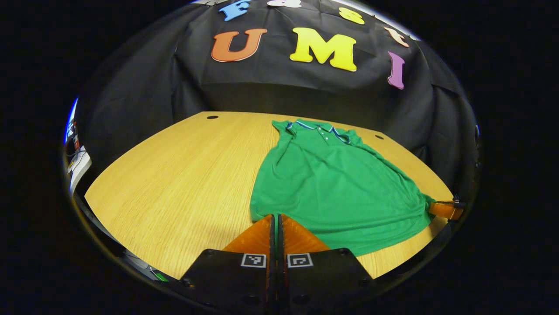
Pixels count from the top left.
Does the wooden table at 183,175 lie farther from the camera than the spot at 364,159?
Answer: Nope
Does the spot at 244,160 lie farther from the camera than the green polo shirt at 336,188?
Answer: Yep
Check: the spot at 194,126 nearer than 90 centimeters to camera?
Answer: Yep
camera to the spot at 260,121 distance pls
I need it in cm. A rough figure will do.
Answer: 53 centimeters
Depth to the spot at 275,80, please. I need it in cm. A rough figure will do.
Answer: 56 centimeters
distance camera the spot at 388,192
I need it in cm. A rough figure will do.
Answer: 22 centimeters
